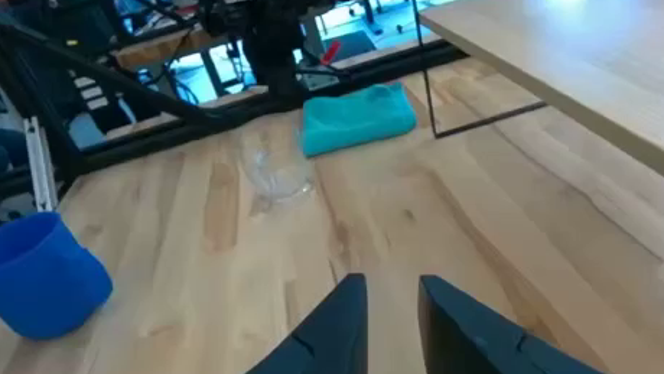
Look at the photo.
Query: Out of the spot at (289, 107) and the spot at (415, 241), which is closer in? Answer in JSON.
Result: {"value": "spot at (415, 241)"}
Query: Out of the spot at (274, 285) and the spot at (500, 87), which is closer in? Answer in JSON.
Result: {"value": "spot at (274, 285)"}
Query: Out of the spot at (619, 162) and the spot at (54, 175), which is closer in? Answer in JSON.
Result: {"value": "spot at (619, 162)"}
Query: What's the z-distance of the spot at (524, 23) from the camera? [inches] Roughly is fine. Answer in JSON.
Result: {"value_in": 14}
